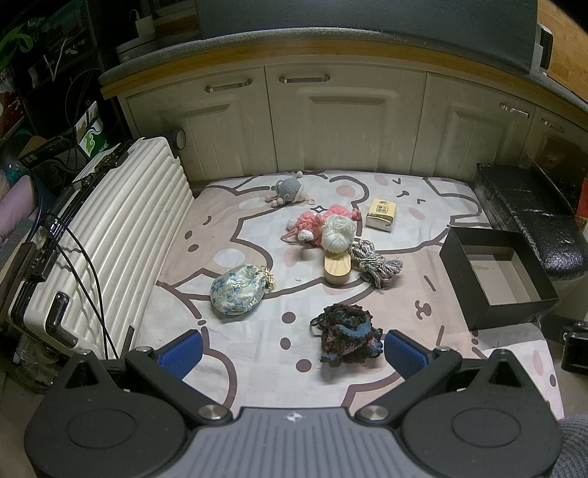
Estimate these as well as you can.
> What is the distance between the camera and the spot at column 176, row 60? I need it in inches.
The camera is 16.9 inches from the spot at column 176, row 60.
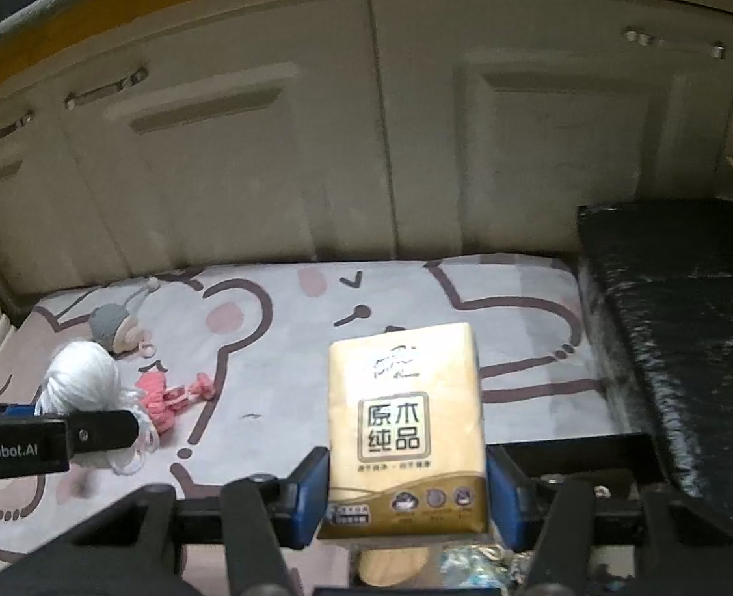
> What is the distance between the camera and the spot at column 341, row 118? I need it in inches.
The camera is 17.0 inches from the spot at column 341, row 118.
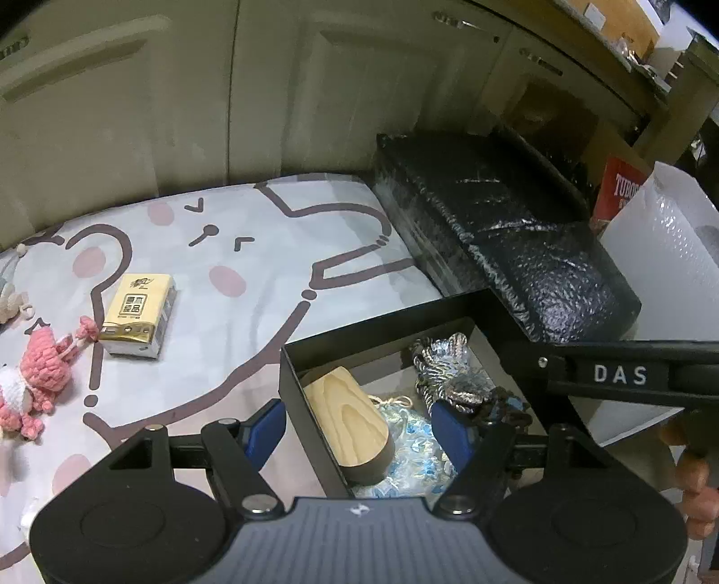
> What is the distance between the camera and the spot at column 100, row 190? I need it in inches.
The camera is 11.2 inches from the spot at column 100, row 190.
